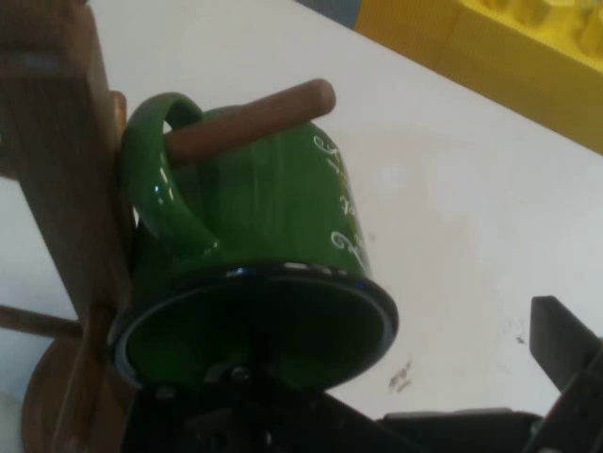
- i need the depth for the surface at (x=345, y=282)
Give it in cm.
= 15.9
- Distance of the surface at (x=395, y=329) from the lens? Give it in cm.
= 18.4
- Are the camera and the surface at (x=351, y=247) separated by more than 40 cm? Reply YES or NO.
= NO
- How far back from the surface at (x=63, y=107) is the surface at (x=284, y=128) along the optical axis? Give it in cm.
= 2.2
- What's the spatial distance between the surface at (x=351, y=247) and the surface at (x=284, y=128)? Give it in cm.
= 4.6
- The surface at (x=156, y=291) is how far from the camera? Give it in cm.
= 15.5
